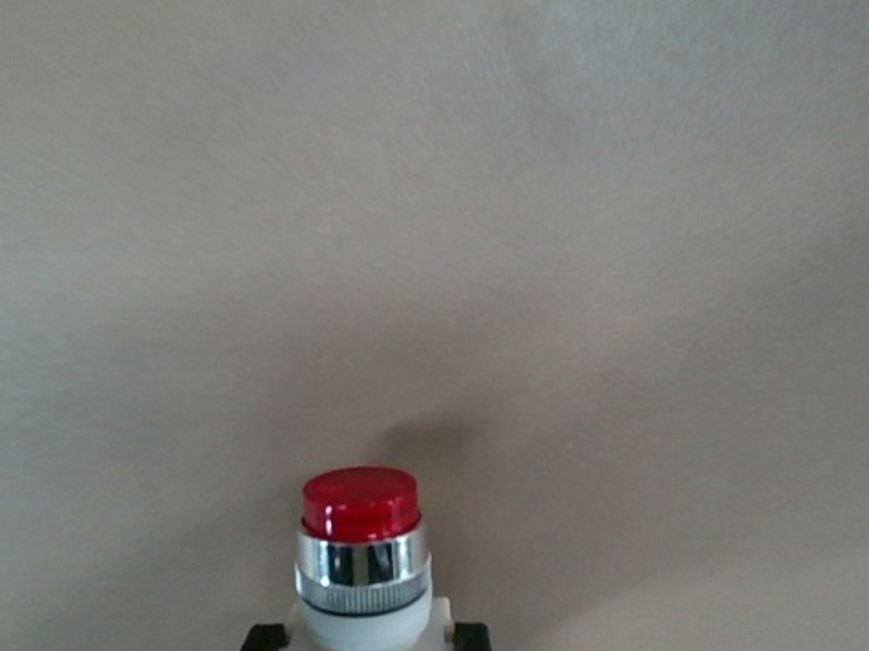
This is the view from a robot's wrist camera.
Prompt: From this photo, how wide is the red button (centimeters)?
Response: 2.2cm

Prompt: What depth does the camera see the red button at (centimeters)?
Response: 13.6cm

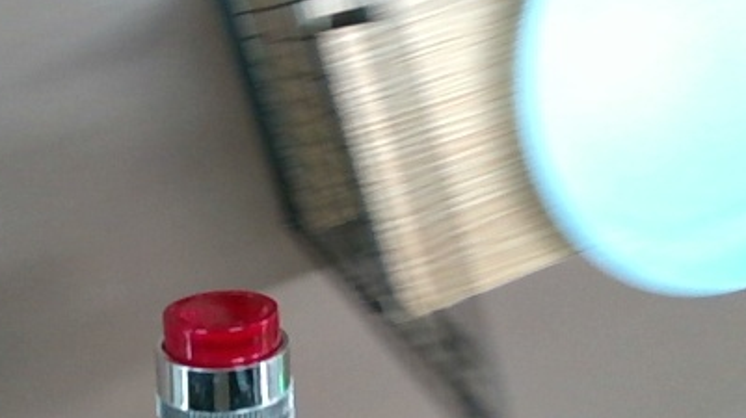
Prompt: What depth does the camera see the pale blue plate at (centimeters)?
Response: 28.1cm

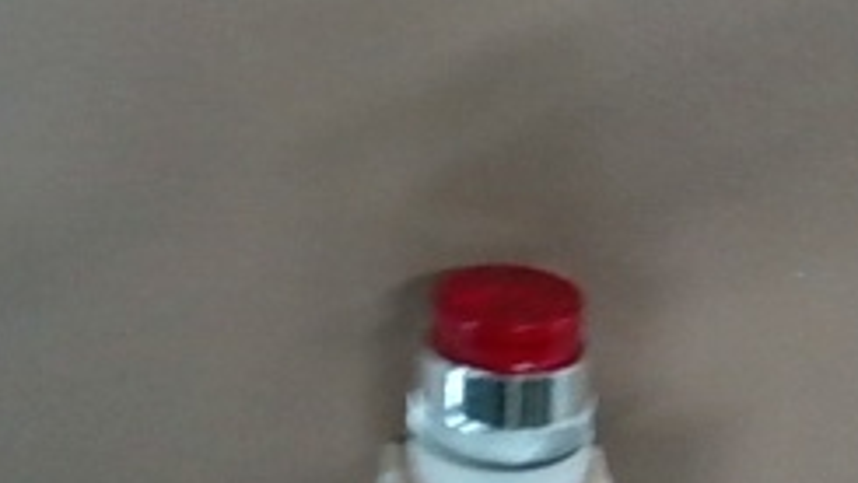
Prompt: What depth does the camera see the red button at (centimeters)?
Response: 19.8cm

